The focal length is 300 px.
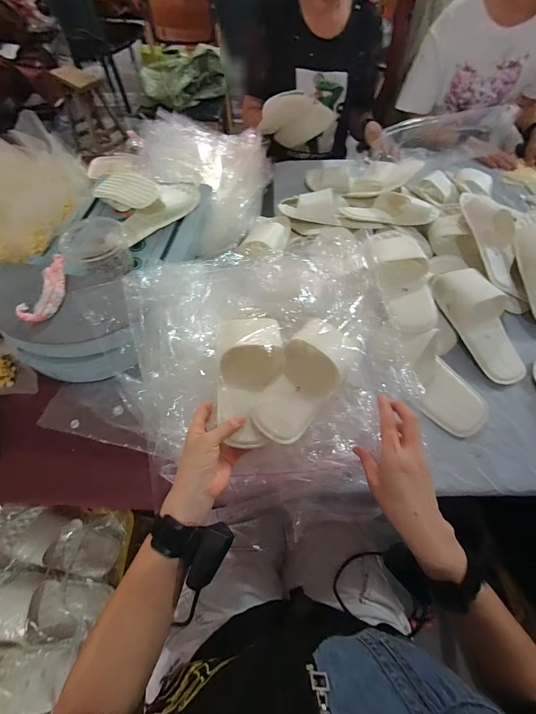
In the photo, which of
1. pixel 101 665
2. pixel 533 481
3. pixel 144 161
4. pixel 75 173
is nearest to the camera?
pixel 101 665

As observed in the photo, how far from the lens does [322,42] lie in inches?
32.88

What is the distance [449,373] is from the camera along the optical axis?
523 mm

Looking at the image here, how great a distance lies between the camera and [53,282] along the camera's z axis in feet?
1.62

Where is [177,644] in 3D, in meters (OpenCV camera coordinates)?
(-0.135, 0.430, 0.447)

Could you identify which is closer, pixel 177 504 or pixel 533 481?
pixel 177 504

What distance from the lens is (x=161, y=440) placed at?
46.7cm

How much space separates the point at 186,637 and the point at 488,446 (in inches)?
21.95

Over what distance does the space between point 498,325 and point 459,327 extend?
79 mm

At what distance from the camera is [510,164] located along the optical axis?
83.7cm

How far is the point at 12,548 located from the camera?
58.2cm

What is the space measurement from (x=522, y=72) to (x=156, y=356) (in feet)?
4.09

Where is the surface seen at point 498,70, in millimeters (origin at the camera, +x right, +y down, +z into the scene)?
(632, -787, 821)

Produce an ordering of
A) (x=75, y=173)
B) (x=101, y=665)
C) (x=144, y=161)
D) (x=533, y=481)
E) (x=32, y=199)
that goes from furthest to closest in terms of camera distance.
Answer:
(x=144, y=161) → (x=75, y=173) → (x=32, y=199) → (x=533, y=481) → (x=101, y=665)

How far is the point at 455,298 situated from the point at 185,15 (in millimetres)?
2138

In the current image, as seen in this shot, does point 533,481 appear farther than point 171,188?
No

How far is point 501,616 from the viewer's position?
326mm

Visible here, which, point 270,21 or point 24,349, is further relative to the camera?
point 270,21

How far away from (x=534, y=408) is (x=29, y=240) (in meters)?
0.98

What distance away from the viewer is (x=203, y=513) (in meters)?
0.38

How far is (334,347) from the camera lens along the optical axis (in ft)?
1.46

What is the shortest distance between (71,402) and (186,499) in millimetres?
300

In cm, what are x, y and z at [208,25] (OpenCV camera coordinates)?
(-31.1, -175.0, 158.0)
